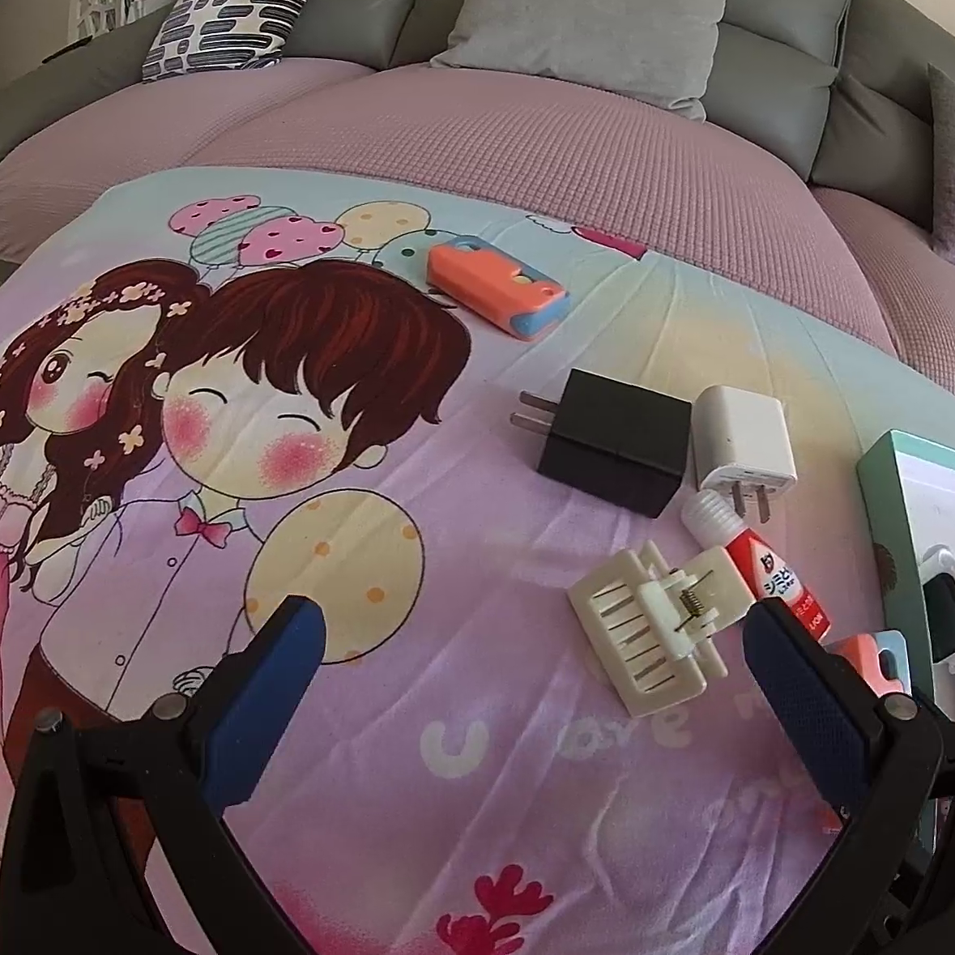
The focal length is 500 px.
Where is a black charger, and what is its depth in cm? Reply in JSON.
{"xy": [616, 441], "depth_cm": 17.4}
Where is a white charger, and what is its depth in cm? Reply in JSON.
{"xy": [737, 430], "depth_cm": 19.3}
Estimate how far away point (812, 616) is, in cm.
15.7
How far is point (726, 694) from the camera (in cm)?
15.5
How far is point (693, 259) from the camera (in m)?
0.33
